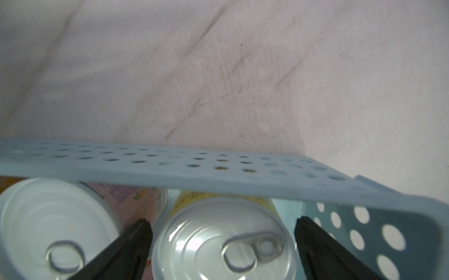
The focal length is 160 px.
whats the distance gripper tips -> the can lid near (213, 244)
Approximately 1.3 centimetres.

